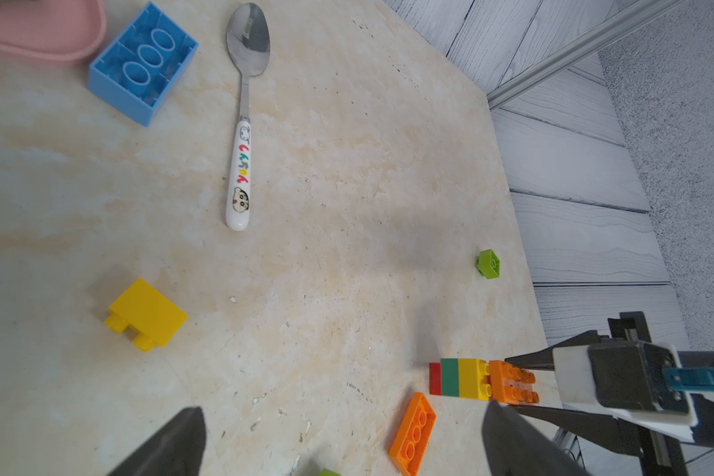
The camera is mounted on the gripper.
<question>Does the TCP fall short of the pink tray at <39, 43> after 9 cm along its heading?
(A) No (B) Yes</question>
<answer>B</answer>
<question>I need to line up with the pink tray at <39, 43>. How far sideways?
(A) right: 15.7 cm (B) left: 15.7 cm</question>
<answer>B</answer>
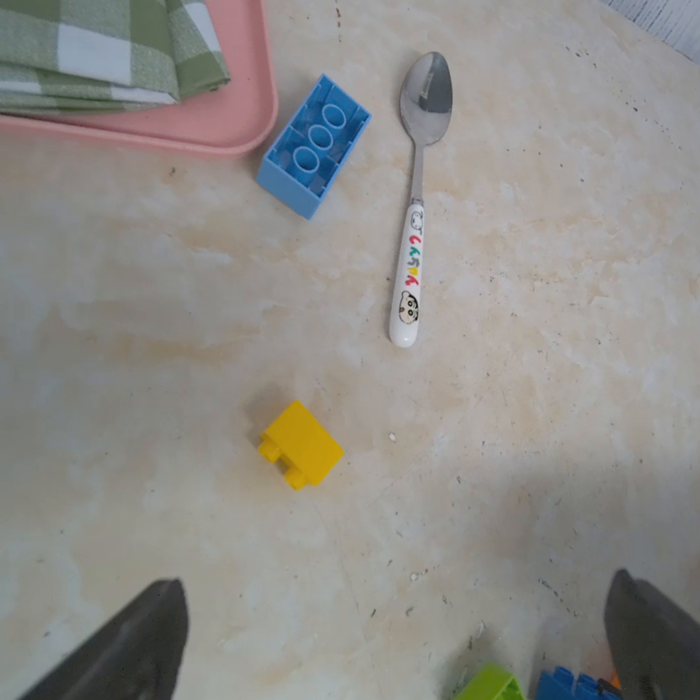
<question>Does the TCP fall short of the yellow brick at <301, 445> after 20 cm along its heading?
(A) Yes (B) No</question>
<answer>B</answer>
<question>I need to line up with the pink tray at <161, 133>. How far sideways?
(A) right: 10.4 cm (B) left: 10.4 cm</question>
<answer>B</answer>
